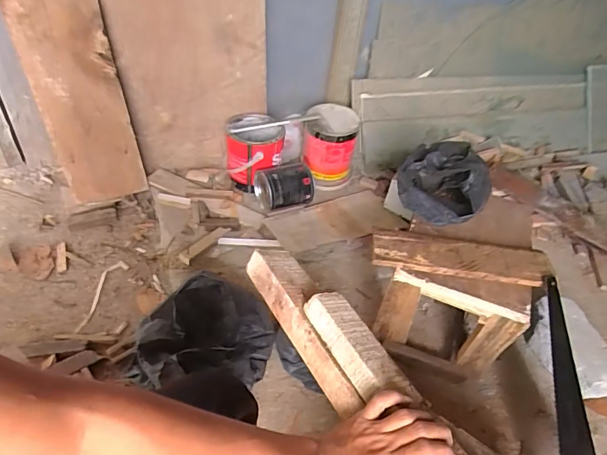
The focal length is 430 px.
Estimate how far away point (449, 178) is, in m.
0.817
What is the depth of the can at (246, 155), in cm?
116.2
